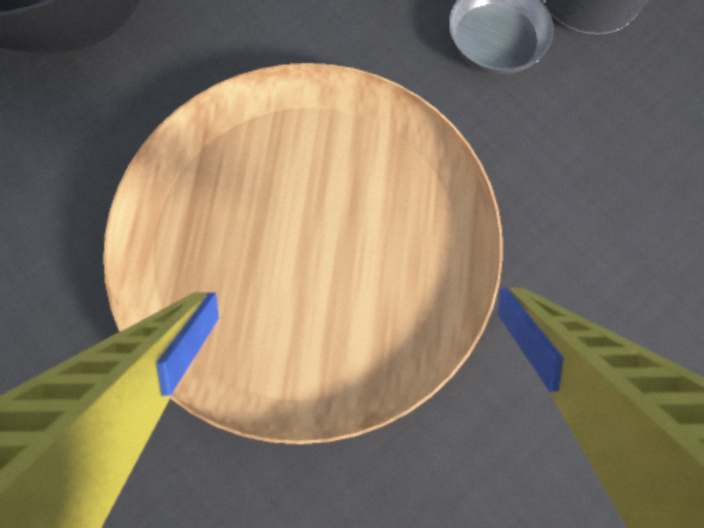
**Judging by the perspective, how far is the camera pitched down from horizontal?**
75°.

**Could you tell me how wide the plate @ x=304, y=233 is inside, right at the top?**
0.162 meters.

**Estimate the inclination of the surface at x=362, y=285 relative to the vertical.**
90°.

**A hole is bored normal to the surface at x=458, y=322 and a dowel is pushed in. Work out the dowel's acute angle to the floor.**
65°.

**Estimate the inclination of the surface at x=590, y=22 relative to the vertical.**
0°.

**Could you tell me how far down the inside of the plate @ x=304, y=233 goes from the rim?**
0.012 meters.

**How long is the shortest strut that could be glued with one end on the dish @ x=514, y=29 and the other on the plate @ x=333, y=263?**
0.035 meters.

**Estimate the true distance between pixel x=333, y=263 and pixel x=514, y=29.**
0.152 meters.

